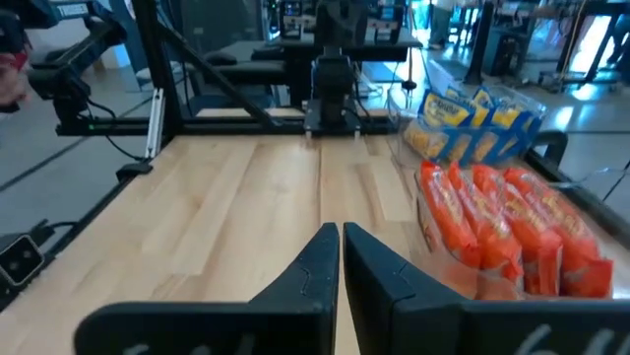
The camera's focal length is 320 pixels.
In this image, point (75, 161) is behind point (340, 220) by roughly 1.99 m.
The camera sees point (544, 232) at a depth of 0.26 m.
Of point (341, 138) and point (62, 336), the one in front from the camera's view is point (62, 336).
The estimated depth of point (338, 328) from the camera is 0.31 m.
